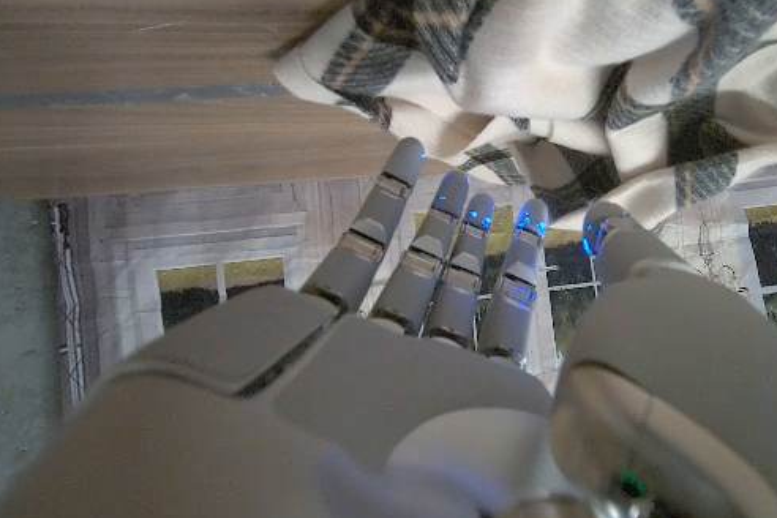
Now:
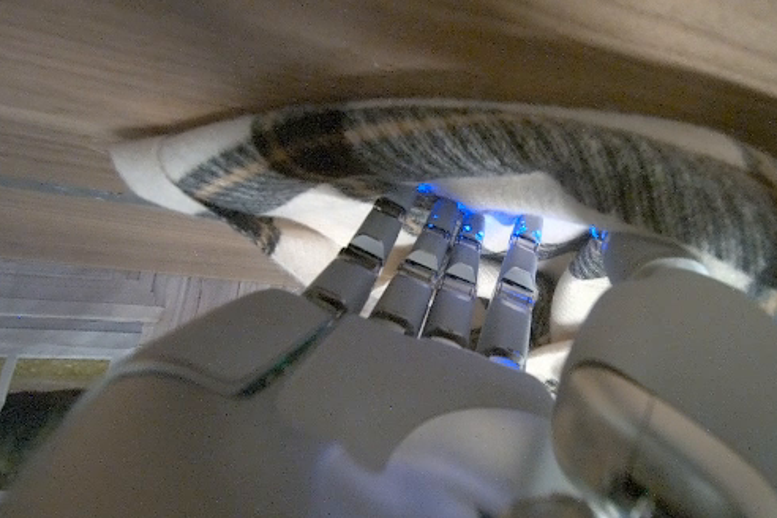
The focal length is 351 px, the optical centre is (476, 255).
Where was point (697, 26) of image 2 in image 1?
out of view
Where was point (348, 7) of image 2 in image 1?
out of view
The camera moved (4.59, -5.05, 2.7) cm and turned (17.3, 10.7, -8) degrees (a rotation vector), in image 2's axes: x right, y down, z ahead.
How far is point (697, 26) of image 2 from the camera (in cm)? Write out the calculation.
Match in image 1: out of view, so can't triangulate
Depth ≈ 7.4 cm
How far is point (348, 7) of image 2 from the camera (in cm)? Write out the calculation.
Match in image 1: out of view, so can't triangulate
Depth ≈ 7.4 cm
